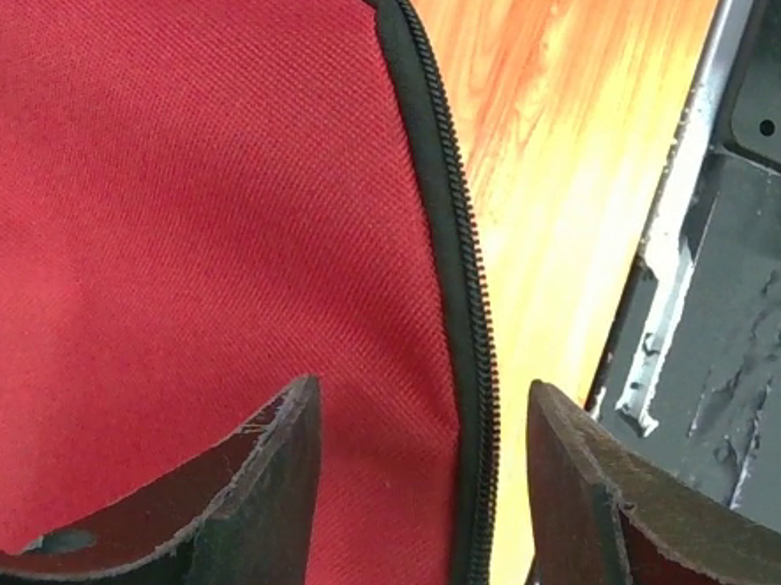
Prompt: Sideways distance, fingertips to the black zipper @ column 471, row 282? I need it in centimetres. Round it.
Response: right 1

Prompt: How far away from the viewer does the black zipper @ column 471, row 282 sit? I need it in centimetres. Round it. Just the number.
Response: 14

